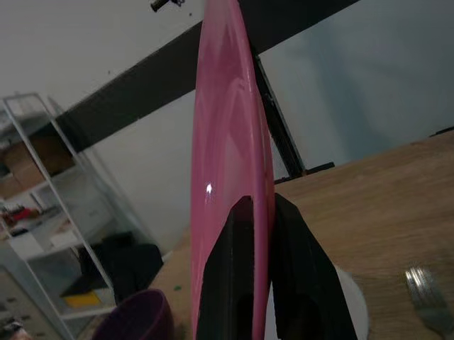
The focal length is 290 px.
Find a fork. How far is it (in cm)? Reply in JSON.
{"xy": [425, 287], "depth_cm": 24.9}
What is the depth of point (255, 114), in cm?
7.2
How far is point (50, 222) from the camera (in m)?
1.443
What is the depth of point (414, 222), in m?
0.329
